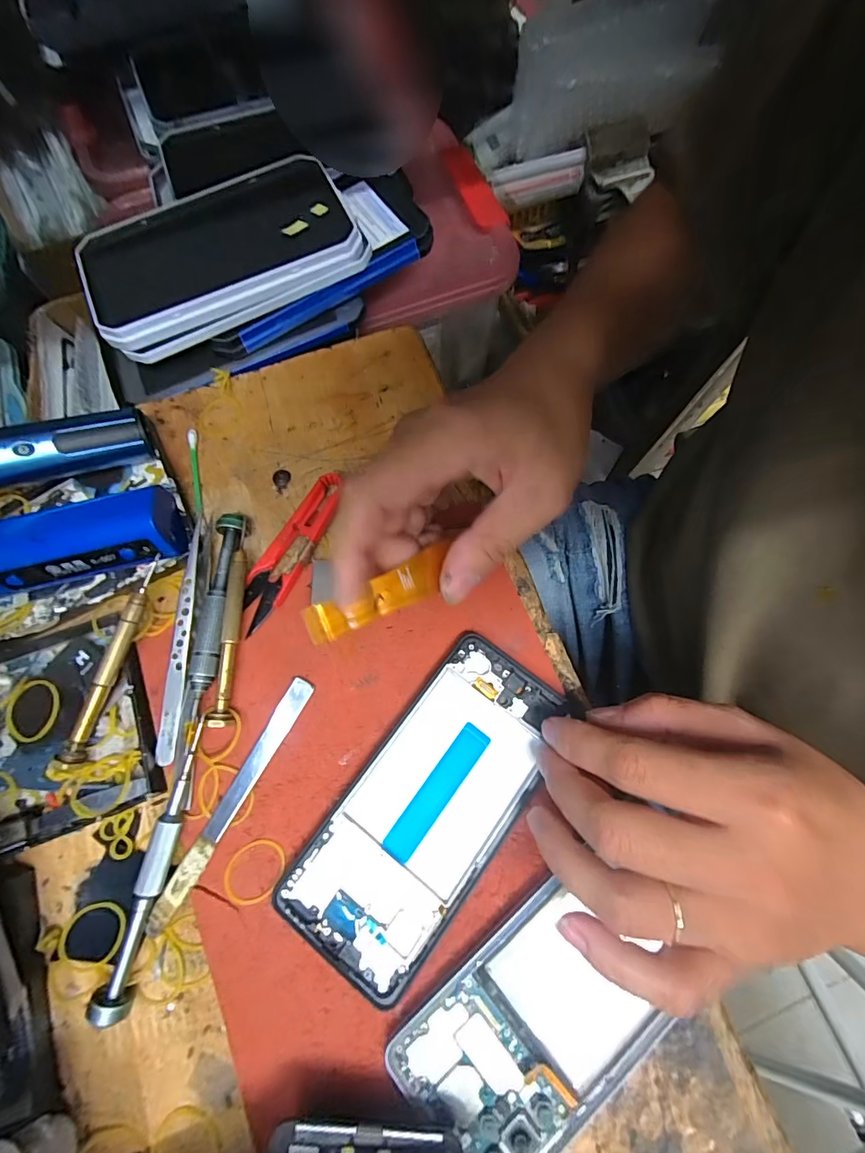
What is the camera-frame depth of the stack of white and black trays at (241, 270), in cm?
29.3
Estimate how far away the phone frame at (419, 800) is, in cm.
22.1
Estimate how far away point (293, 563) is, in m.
0.253
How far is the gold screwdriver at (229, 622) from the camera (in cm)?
24.2
